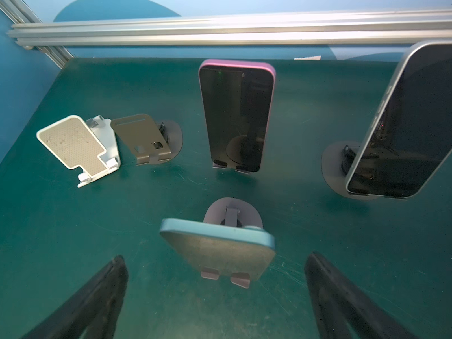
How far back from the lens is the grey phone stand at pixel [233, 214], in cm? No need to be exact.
26 centimeters
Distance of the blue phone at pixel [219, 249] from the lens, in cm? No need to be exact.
12 centimeters
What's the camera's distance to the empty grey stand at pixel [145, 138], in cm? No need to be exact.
28 centimeters
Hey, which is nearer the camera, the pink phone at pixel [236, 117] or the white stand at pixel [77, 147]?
the pink phone
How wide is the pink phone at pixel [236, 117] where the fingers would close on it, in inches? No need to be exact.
3 inches
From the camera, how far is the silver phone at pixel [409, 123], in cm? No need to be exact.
17 centimeters
